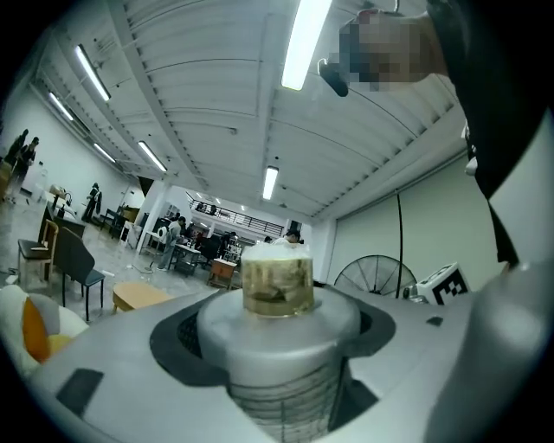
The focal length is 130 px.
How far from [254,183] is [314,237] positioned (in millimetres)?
2501

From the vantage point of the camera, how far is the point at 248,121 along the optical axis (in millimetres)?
1678

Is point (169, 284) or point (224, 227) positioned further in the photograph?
point (224, 227)

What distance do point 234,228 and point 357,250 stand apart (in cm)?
506.3

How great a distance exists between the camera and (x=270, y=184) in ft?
8.47

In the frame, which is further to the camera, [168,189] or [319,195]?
[168,189]

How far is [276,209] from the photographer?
4.44 meters

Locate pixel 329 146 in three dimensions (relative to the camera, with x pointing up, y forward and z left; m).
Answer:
(1.170, 1.803, -0.825)

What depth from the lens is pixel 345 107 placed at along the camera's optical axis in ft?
3.82

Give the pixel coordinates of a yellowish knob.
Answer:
(277, 279)

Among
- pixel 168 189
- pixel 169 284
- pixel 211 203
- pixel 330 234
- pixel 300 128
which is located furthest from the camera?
pixel 211 203

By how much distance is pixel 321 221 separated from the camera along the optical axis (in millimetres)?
3955

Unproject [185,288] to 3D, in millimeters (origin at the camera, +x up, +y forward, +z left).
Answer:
(-1559, 2450, 2096)

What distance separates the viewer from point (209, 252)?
424.7 centimetres

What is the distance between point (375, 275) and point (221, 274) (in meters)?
3.59

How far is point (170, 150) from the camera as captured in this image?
8.388ft

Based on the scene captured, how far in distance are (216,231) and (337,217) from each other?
5.07 metres

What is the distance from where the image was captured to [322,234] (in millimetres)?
3664
